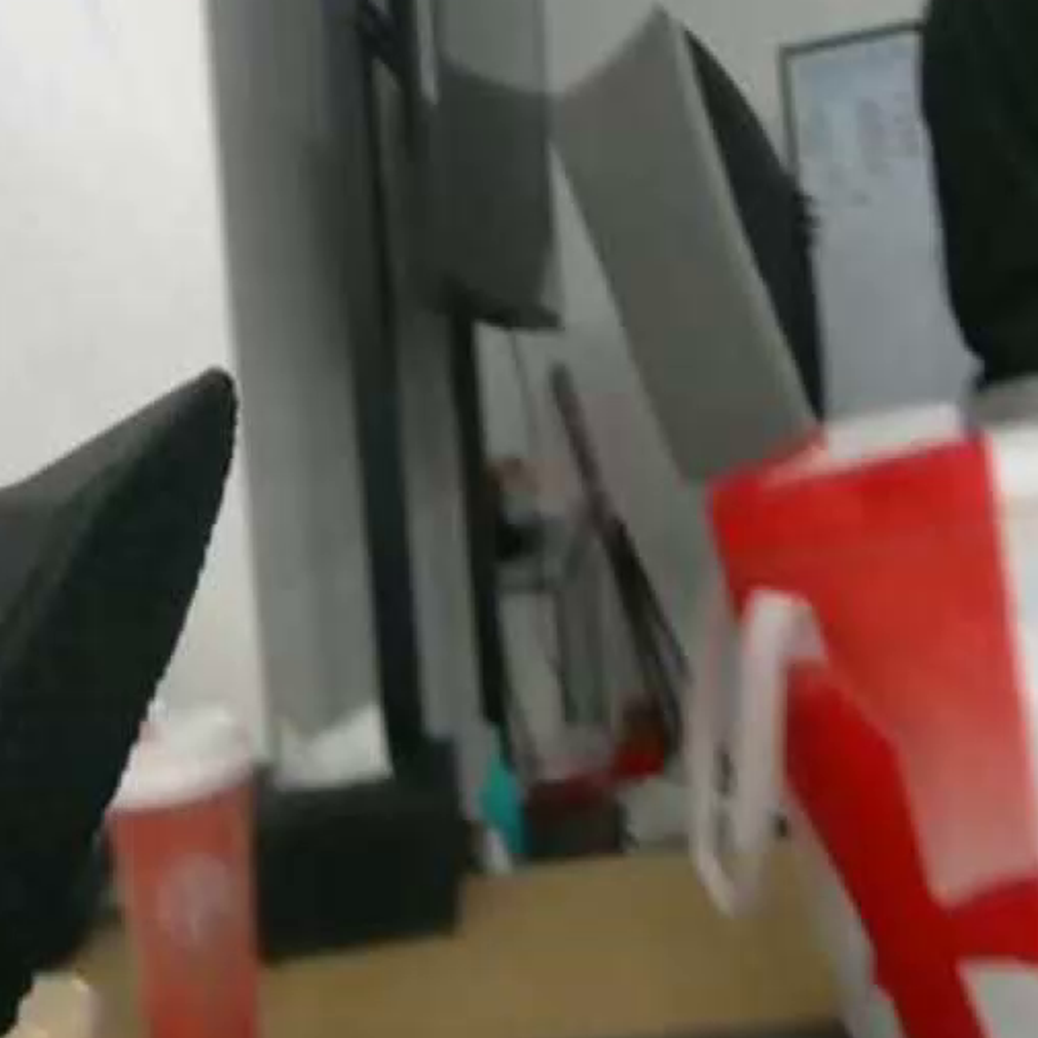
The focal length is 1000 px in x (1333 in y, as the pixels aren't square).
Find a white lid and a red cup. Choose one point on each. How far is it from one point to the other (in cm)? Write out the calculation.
White lid: at (192, 755), depth ≈ 57.3 cm
Red cup: at (177, 823), depth ≈ 55.6 cm
Difference in the image plane ≈ 2.4 cm
Depth difference = 57.3 - 55.6 = 1.7 cm
Distance = √(difference in the image plane² + depth difference²) = √(2.4² + 1.7²) = 2.9 cm
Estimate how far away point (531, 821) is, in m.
1.360
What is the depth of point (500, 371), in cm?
312.7
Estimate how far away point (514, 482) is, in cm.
297.9
